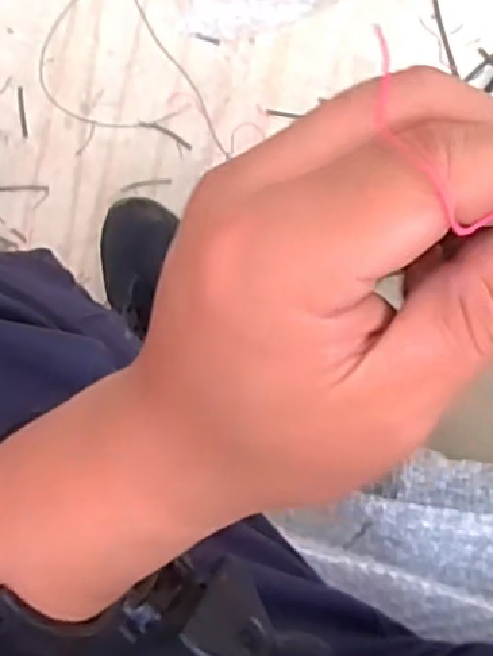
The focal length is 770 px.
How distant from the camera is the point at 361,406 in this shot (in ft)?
0.514

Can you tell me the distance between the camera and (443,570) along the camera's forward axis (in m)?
0.512

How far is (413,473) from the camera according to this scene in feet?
1.726

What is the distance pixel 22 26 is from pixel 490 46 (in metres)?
0.474

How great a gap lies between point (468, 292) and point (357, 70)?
62.4cm

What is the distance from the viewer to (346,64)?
726 millimetres

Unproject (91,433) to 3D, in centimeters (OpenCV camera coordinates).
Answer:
(-3.8, 2.5, 19.8)

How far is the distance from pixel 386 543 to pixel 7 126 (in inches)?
21.79

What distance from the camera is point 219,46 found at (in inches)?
29.23

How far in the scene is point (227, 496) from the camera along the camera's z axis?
0.613ft

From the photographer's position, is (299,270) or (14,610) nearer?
(299,270)

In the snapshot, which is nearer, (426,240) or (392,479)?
(426,240)

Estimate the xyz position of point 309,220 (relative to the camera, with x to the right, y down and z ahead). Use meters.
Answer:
(0.012, -0.020, 0.141)

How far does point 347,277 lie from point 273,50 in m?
0.645

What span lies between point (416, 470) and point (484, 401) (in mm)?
274

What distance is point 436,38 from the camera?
705 millimetres

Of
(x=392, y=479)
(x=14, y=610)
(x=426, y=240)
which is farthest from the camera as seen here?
(x=392, y=479)

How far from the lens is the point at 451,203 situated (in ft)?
0.453

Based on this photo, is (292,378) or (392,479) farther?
(392,479)

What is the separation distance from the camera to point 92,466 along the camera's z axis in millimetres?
197

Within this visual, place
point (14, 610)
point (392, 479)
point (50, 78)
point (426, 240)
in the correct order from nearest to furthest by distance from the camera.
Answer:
1. point (426, 240)
2. point (14, 610)
3. point (392, 479)
4. point (50, 78)

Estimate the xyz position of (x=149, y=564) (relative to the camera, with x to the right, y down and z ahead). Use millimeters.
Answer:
(-25, 61, 213)

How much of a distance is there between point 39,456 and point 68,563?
2.8 centimetres
